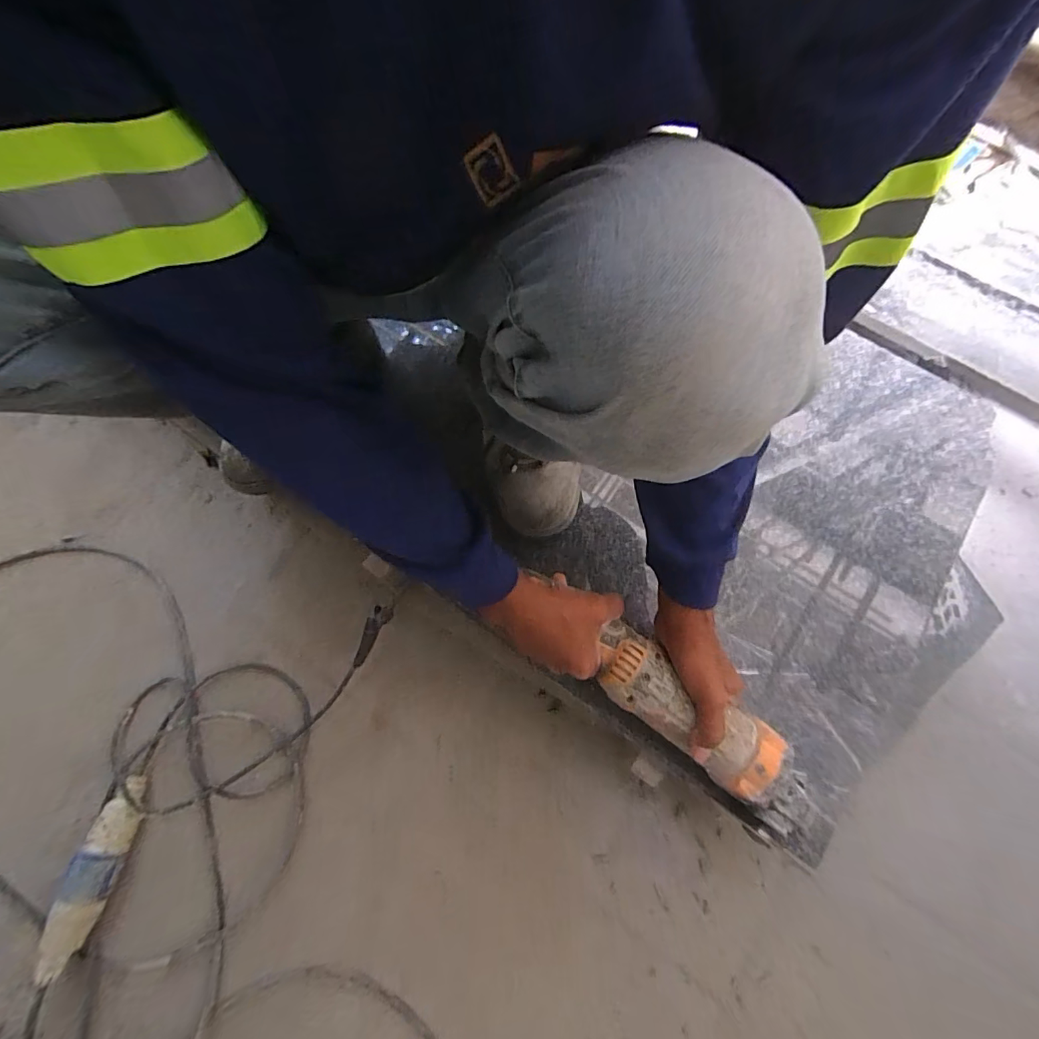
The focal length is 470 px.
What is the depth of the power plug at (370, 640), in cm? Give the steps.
Endpoints: (390, 605), (353, 666)
Actual span ≈ 9.4 cm
Apparent span = sqrt((390 - 353)^2 + (666 - 605)^2) = 71 px
Distance = focal length * actual span / apparent span = 470 * 9.4 / 71 = 62.2 cm
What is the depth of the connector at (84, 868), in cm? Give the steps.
Endpoints: (134, 774), (41, 988)
Actual span ≈ 26.7 cm
Apparent span = sqrt((134 - 41)^2 + (988 - 774)^2) = 233 px
Distance = focal length * actual span / apparent span = 470 * 26.7 / 233 = 53.9 cm
